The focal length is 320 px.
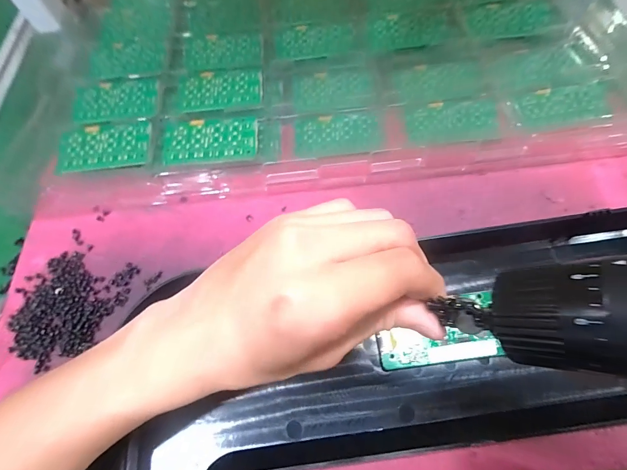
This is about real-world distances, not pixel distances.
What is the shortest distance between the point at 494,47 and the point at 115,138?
42.5cm

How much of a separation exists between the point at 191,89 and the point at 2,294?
10.53 inches

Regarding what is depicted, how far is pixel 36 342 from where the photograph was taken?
0.264 metres

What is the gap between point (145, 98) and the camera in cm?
34.9

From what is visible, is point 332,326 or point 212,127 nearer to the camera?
point 332,326

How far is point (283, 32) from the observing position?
392 millimetres

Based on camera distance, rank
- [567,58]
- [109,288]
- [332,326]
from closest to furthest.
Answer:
[332,326], [109,288], [567,58]

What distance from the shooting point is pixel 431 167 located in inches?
12.27

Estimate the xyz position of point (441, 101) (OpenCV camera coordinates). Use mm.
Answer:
(137, -143, 344)

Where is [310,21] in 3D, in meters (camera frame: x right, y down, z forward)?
(-0.004, -0.264, 0.399)

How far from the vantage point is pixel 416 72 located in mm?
368

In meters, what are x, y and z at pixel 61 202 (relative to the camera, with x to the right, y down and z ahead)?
(-0.244, -0.031, 0.311)

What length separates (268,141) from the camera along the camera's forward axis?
13.05 inches

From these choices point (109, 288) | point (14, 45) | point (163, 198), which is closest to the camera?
point (109, 288)

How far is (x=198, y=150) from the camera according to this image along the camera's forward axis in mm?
317

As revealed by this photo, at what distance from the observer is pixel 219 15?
16.30 inches

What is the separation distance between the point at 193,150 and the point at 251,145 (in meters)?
0.058

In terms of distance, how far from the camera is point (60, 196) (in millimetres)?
311

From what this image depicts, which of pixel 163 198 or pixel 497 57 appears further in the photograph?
pixel 497 57

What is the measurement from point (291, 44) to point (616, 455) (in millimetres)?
471

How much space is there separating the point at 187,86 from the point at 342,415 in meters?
0.359

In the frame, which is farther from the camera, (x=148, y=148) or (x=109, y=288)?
(x=148, y=148)

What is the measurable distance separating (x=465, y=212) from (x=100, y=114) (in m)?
0.387
